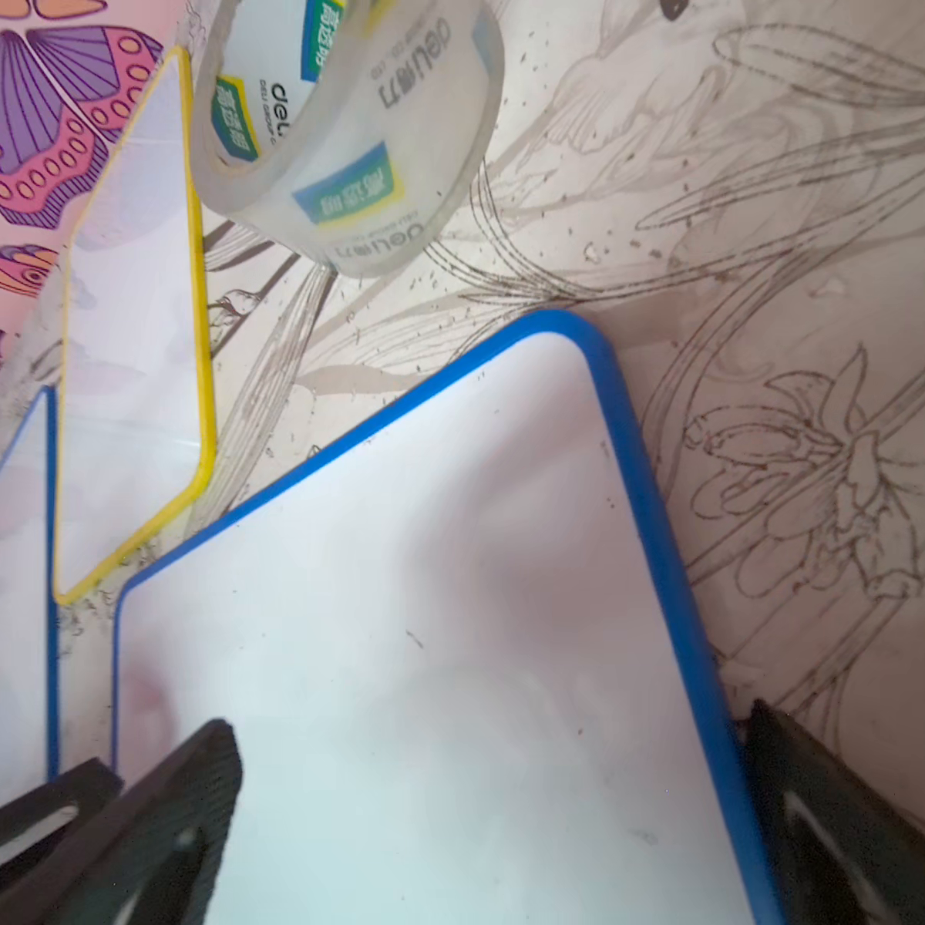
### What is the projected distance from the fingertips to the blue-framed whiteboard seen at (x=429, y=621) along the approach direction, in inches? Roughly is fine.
2 in.

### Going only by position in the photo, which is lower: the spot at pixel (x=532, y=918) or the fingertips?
The spot at pixel (x=532, y=918).

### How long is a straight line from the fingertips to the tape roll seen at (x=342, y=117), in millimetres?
145 mm.

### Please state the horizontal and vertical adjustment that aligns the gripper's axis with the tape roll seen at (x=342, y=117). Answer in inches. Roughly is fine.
Left 2 in / up 4 in.

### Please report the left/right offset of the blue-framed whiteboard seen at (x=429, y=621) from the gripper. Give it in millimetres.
Left 19 mm.

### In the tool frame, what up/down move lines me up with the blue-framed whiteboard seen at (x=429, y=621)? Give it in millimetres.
Down 21 mm.

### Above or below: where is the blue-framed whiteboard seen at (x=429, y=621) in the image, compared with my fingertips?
Above.

